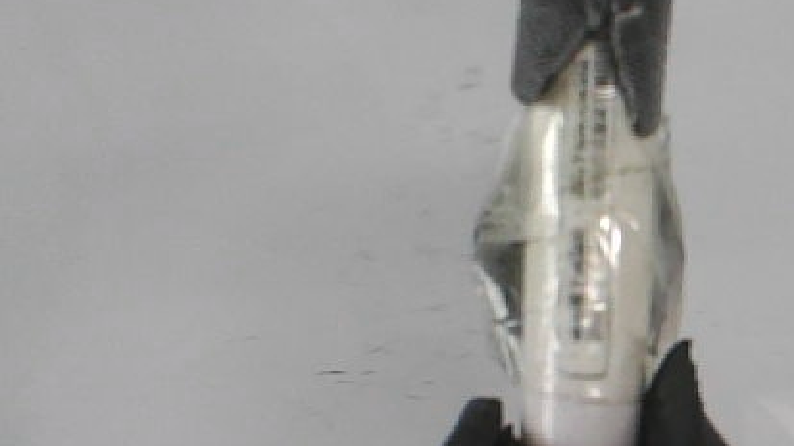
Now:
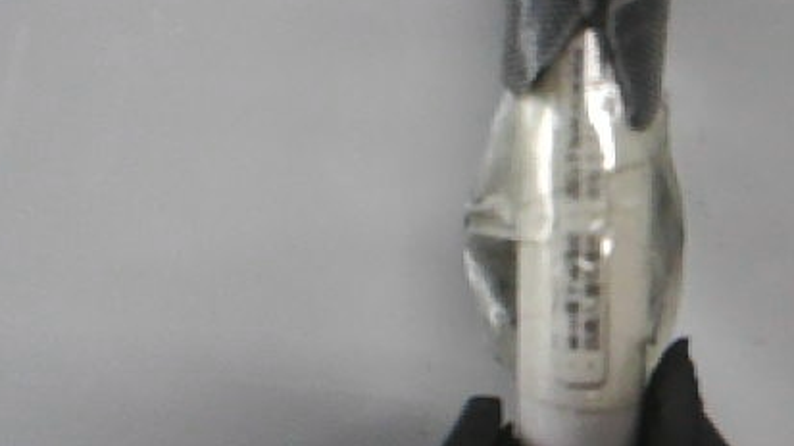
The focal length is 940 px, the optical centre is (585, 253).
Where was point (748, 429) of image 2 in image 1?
[306, 194]
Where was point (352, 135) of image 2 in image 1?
[9, 56]
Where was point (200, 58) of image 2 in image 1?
out of view
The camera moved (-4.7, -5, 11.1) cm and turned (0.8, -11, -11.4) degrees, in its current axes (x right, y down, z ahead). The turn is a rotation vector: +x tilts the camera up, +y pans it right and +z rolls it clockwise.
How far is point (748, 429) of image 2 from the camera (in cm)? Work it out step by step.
In image 1: (306, 194)
Lens distortion: small
With the camera's turn undone = (306, 194) rotated by (-0.8, 11, 11.4) degrees = (508, 175)
Shift in y = 175 - 429 = -254 px
Pixels from centre = 175 - 253 = -78 px
Depth = (focal length * move down - pixels from centre * move ahead) / shift = (940 * (-5) - (-78) * 11.1) / (-254) = (-4700 - (-865.8)) / (-254) = -3834.2 / (-254) = 15.1 cm
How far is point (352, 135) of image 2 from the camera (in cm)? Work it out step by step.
In image 1: (9, 56)
Lens distortion: small
With the camera's turn undone = (9, 56) rotated by (-0.8, 11, 11.4) degrees = (277, 3)
Shift in y = 3 - 135 = -132 px
Pixels from centre = 3 - 253 = -250 px
Depth = (focal length * move down - pixels from centre * move ahead) / shift = (940 * (-5) - (-250) * 11.1) / (-132) = (-4700 - (-2775)) / (-132) = -1925 / (-132) = 14.6 cm
